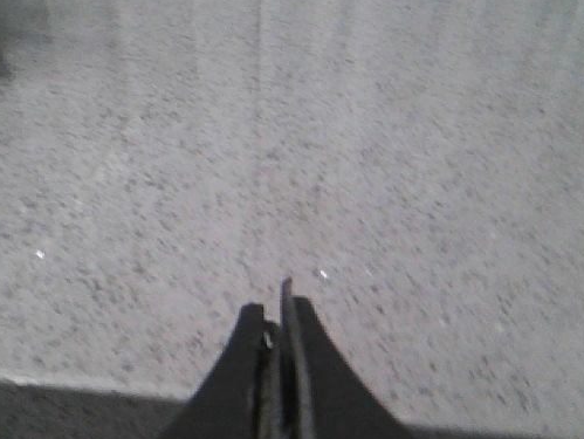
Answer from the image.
For this image, determine the depth of the spot at pixel (509,287).
=> It's about 22.9 cm away.
Compute the depth of the spot at pixel (90,410) in camera coordinates.
=> The depth is 18.9 cm.
I need to know which is nearer the camera, the spot at pixel (469,370) or the spot at pixel (524,190).
=> The spot at pixel (469,370) is closer to the camera.
Please report the distance between the lens and the spot at pixel (321,196).
=> It's about 26.9 cm away.
How long would a straight line from the spot at pixel (418,282) to the spot at pixel (90,410) be?
=> About 12.6 cm.
What distance separates the spot at pixel (469,370) from the spot at pixel (524,190)?
=> It's about 11.7 cm.
does the camera sit more than 70 cm from the spot at pixel (495,88)
(yes/no)
=> no
